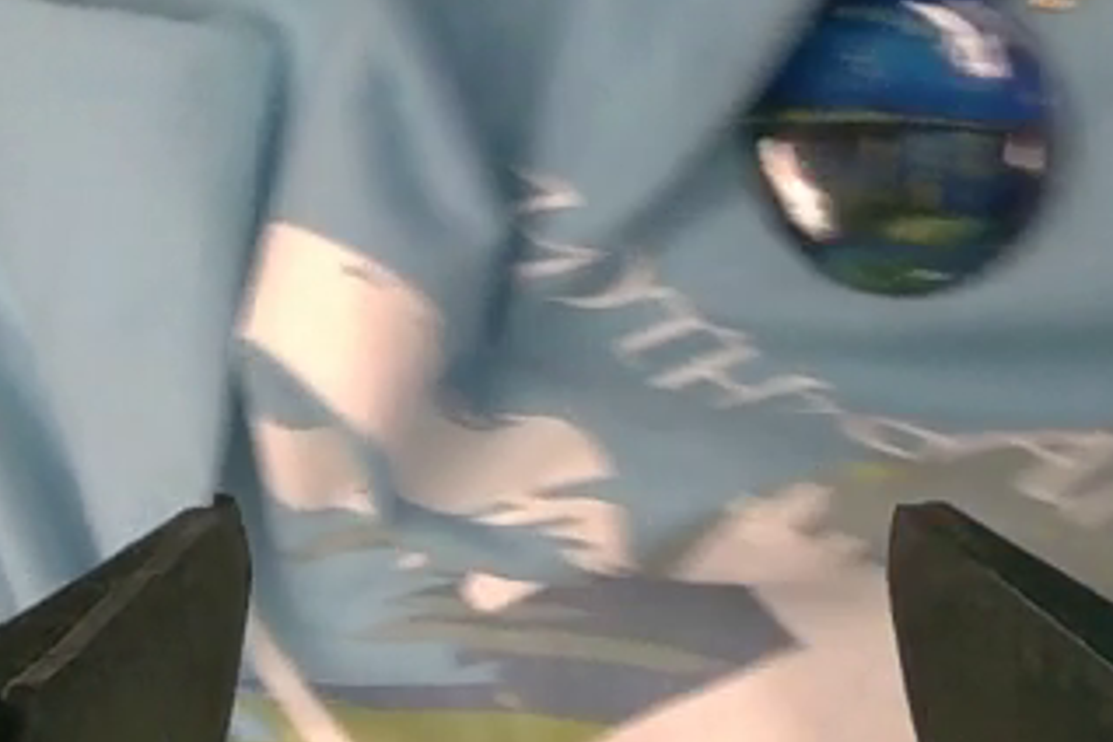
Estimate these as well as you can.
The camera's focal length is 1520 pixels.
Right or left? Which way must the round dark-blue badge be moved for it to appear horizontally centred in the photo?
left
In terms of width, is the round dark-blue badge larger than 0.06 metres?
no
